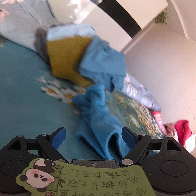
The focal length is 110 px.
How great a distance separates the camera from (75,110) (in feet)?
1.06

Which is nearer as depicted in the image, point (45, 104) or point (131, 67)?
point (45, 104)

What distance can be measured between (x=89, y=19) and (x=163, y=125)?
171.2 cm

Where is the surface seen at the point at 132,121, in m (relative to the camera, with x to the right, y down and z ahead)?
(0.174, 0.120, 0.546)

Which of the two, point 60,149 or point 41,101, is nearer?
point 60,149

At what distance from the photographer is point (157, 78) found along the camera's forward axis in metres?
2.40

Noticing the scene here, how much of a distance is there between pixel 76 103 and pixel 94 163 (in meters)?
0.28

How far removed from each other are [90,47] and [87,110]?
212 mm

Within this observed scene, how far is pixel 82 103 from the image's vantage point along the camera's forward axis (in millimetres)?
325

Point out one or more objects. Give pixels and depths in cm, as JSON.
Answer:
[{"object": "grey floral quilt", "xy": [12, 24], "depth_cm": 28.7}]

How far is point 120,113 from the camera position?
519 millimetres

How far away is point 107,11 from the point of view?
1364 mm

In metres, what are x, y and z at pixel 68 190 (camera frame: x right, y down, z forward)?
(-0.012, 0.040, 0.035)

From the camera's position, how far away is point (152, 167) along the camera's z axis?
0.167 feet

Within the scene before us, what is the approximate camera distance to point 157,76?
240.7cm

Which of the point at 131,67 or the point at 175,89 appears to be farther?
the point at 131,67

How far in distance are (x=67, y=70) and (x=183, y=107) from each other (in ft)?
7.55

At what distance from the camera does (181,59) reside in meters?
2.00
